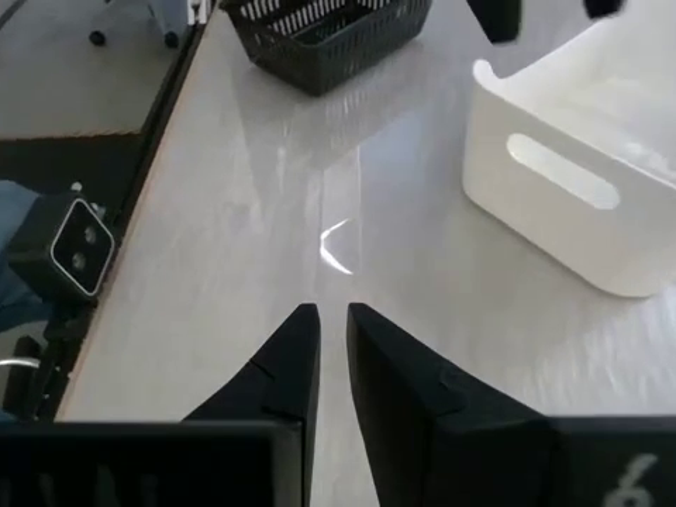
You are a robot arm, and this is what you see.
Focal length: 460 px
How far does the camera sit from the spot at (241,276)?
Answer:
Approx. 266 mm
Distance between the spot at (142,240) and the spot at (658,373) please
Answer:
Approx. 290 mm
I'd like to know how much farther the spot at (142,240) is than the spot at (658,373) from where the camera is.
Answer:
Approx. 59 mm
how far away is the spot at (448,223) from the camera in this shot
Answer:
Approx. 285 mm
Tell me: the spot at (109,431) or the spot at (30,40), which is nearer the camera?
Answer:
The spot at (109,431)
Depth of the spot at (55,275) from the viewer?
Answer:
Approx. 225 mm
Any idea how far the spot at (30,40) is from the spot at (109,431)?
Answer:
Approx. 2854 mm
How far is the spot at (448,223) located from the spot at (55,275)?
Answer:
Approx. 224 mm
